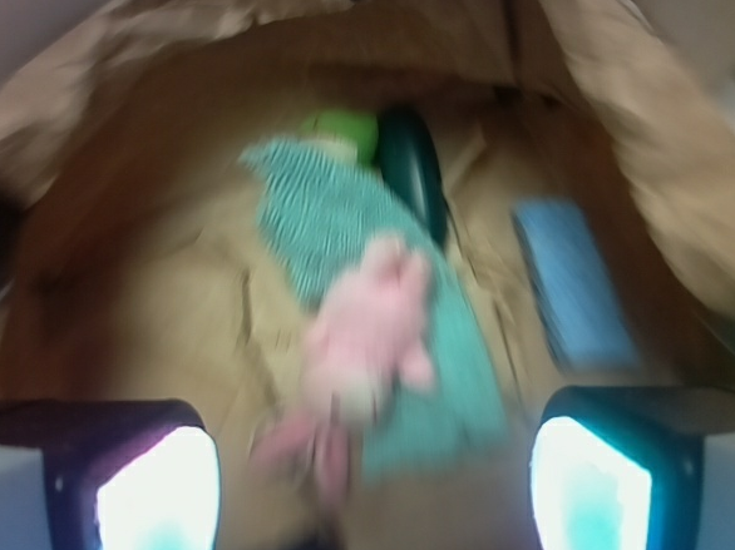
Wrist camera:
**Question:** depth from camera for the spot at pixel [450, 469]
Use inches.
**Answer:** Depth: 6in.

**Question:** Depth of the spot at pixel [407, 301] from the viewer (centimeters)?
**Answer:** The depth is 16cm.

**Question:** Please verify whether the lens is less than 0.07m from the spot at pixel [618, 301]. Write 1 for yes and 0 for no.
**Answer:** 0

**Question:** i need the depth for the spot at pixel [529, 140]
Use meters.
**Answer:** About 0.18m from the camera.

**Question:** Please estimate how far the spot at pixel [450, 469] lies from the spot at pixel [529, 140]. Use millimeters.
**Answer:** It's about 141mm.

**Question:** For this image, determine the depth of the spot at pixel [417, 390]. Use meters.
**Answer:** It's roughly 0.16m from the lens.

